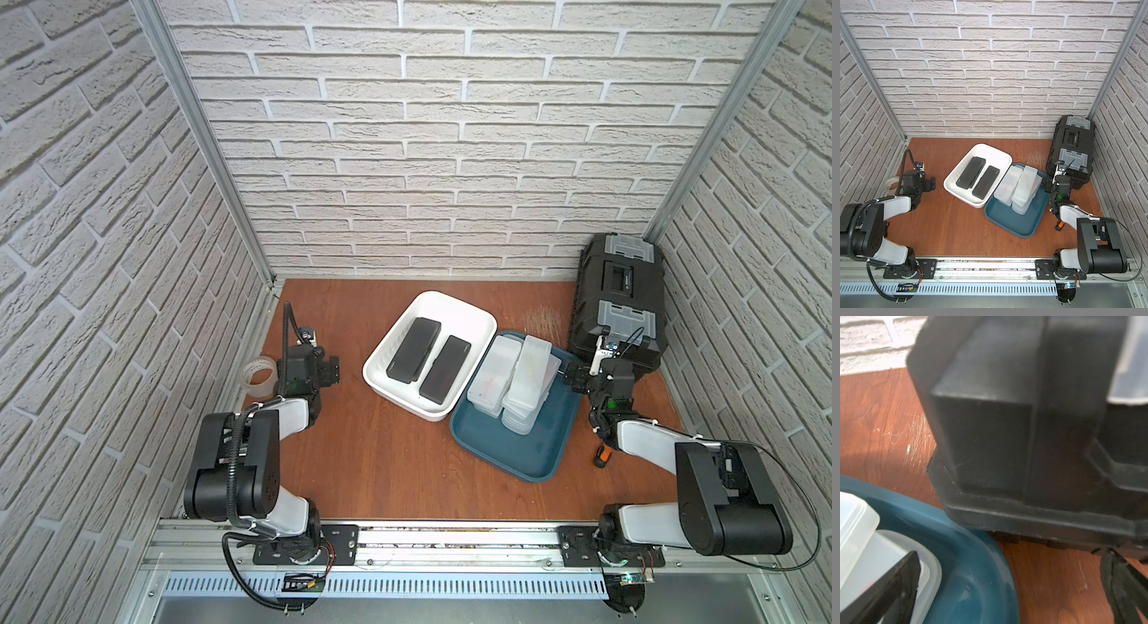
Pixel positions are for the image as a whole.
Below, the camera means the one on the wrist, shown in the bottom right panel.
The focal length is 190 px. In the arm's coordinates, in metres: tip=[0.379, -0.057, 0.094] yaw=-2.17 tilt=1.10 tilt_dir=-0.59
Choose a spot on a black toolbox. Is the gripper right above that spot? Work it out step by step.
Black toolbox: at (1015, 407)
Where the gripper would land: (1014, 579)
Error right in the picture: about 0.001 m
Error up in the picture: about 0.026 m
Picture right, in the arm's axes = (cos(yaw), sin(yaw)) = (cos(-2.17), sin(-2.17)) = (-0.564, -0.826)
Picture up, in the arm's axes = (-sin(yaw), cos(yaw)) = (0.826, -0.564)
Move = error right * picture right + error up * picture up = 0.001 * (-0.564, -0.826) + 0.026 * (0.826, -0.564) = (0.021, -0.015) m
Goal = tip + move = (0.379, -0.057) + (0.021, -0.015) = (0.400, -0.072) m
Length of the move = sqrt(0.021^2 + (-0.015)^2) = 0.026 m
Lined up (within 0.02 m)? 0.026 >= 0.02, so no
